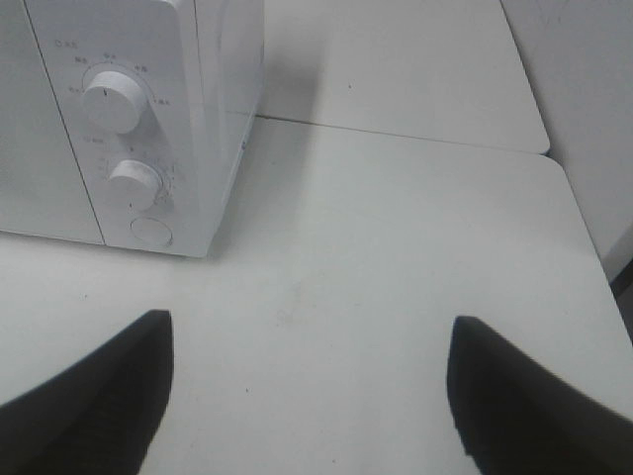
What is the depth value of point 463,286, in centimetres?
46.9 centimetres

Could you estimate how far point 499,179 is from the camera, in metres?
0.575 metres

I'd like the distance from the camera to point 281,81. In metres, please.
0.669 metres

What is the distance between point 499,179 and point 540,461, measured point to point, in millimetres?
530 millimetres

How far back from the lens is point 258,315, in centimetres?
43.0 centimetres

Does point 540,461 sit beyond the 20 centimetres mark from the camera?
No

